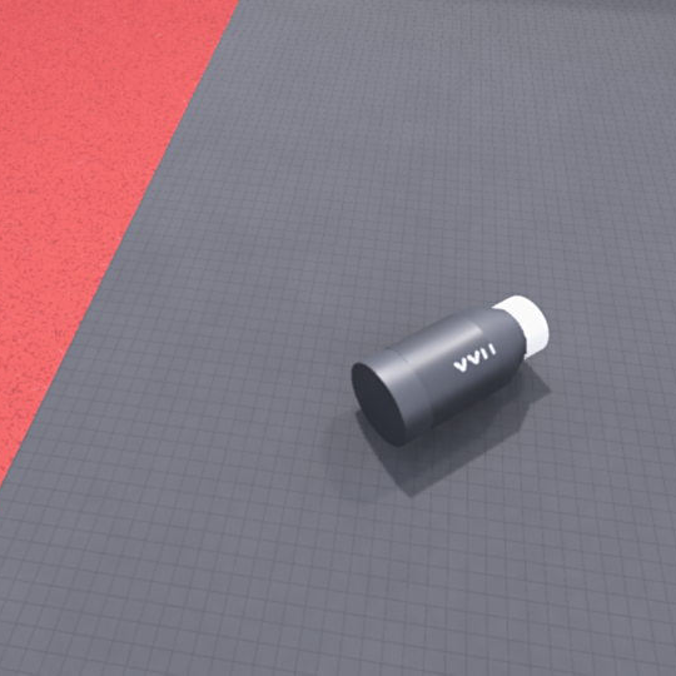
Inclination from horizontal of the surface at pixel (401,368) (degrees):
0°
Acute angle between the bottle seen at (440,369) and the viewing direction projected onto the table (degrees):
55°
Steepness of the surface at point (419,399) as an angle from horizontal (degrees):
44°
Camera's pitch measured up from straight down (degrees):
38°
